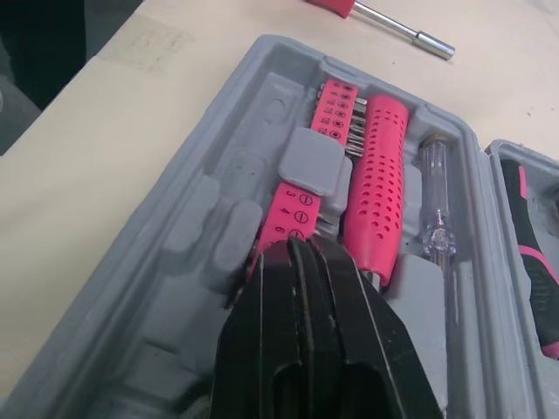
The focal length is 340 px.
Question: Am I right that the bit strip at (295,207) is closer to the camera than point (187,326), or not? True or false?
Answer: False.

